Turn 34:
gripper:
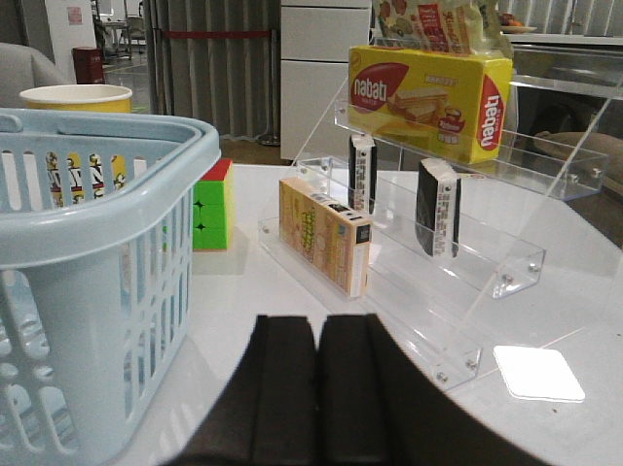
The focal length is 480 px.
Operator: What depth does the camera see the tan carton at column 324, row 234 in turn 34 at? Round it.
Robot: about 50 cm
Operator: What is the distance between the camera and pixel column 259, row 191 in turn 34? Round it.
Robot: about 78 cm
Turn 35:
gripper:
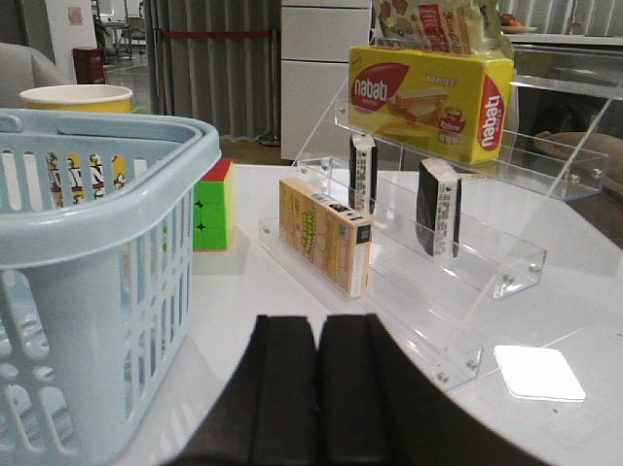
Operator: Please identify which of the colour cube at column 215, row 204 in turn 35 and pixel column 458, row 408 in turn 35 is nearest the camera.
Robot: pixel column 458, row 408 in turn 35
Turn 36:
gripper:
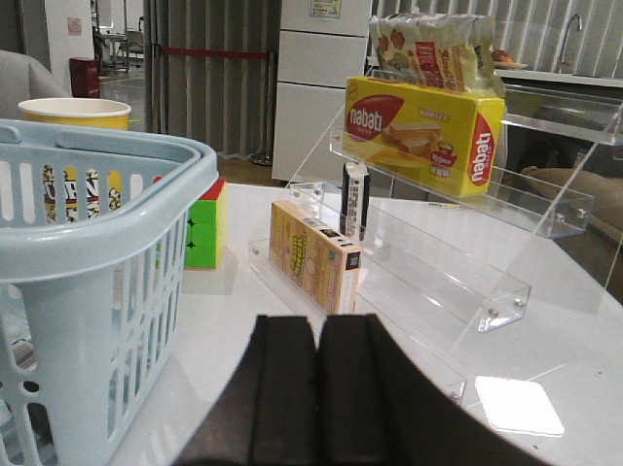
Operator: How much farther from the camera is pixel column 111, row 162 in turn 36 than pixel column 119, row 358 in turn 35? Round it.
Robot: 12 cm
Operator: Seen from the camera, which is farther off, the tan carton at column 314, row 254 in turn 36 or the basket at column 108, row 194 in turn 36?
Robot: the tan carton
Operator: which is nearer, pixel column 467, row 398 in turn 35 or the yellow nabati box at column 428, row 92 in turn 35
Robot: pixel column 467, row 398 in turn 35
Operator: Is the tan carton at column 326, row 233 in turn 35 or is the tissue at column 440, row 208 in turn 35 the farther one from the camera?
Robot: the tan carton
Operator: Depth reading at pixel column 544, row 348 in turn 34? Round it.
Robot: about 43 cm
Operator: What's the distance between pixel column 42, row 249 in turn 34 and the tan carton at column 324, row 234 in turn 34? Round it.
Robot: about 32 cm
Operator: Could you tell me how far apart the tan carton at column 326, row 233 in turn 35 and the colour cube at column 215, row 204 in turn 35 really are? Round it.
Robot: about 14 cm
